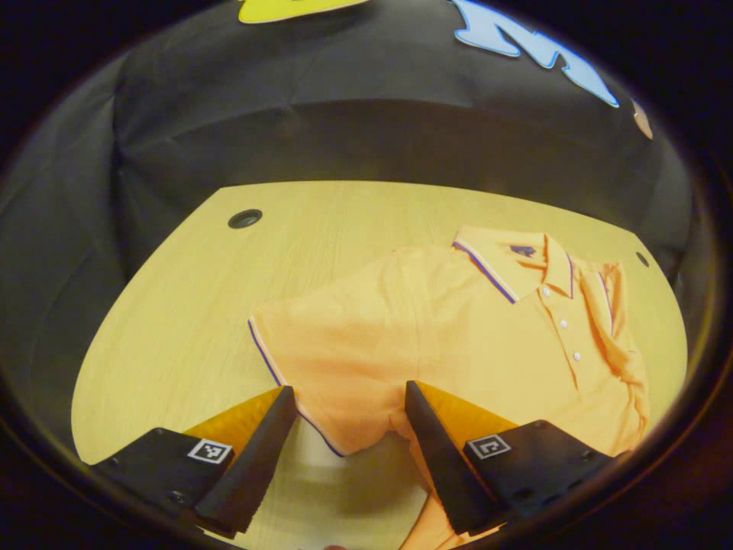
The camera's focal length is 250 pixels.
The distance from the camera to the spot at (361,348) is 17.5 centimeters.
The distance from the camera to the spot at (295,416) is 12.9 centimeters.
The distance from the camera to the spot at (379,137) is 36.1 centimeters.
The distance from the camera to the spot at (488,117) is 30.5 centimeters.
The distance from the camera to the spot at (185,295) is 22.0 centimeters.
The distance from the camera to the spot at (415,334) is 18.9 centimeters.
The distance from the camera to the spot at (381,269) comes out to 24.8 centimeters.
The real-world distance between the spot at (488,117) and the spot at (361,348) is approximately 45.8 centimeters.
